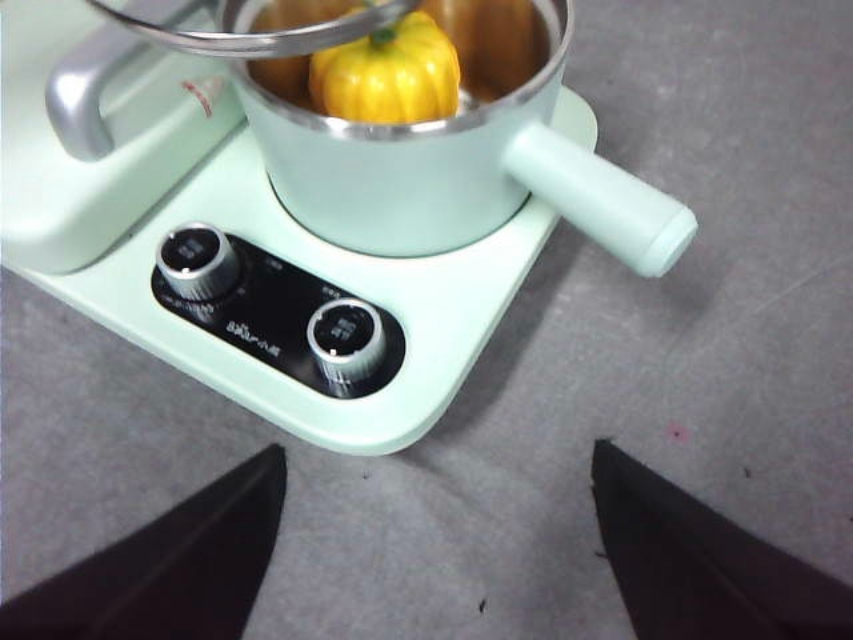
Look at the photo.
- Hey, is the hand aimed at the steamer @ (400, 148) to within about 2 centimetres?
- Nope.
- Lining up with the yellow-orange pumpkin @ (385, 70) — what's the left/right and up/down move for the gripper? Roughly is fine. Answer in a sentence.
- In the plane perpendicular to the gripper's axis, the tool must move to align with the yellow-orange pumpkin @ (385, 70) by 3 centimetres to the left and 8 centimetres up.
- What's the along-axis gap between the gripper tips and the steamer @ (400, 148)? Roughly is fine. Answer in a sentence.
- To be level with the steamer @ (400, 148), the gripper must still advance 14 centimetres.
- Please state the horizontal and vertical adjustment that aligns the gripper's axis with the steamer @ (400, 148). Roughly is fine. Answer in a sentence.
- Aligning the claw with the steamer @ (400, 148) in the end effector's frame takes 2 centimetres to the left and 5 centimetres up.
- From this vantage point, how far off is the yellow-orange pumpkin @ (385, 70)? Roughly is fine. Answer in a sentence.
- Seen from the camera, the yellow-orange pumpkin @ (385, 70) lies at a depth of 30 centimetres.
